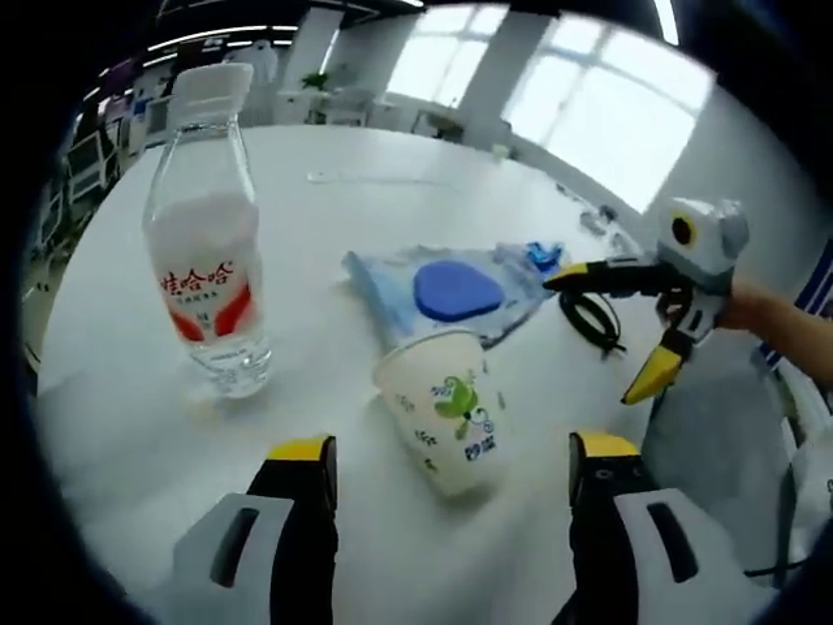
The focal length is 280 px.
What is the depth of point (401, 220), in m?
0.366
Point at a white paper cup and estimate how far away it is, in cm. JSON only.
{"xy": [437, 389], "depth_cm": 13.3}
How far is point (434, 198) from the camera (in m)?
0.470
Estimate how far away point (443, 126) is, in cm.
232.3
